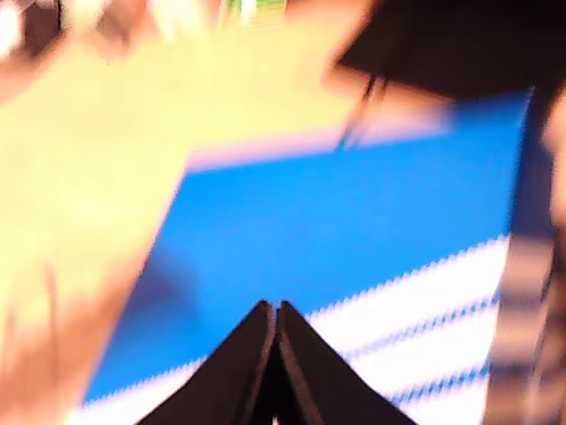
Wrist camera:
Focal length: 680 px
Which is further off, the spot at pixel [265, 209] or the spot at pixel [472, 58]? Answer in JSON.
=> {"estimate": "spot at pixel [472, 58]"}
What distance is there between the spot at pixel [560, 167] and the striped lid at pixel [344, 234]? (in metres) No need to be exact. Answer in JSON.
=> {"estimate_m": 0.17}
Which is more close to camera, the striped lid at pixel [344, 234] or the spot at pixel [560, 167]? Answer in JSON.
=> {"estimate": "striped lid at pixel [344, 234]"}
Checking: how far is the spot at pixel [556, 21] from my camera right now? (in metres) No need to be exact. Answer in JSON.
=> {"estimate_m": 0.46}
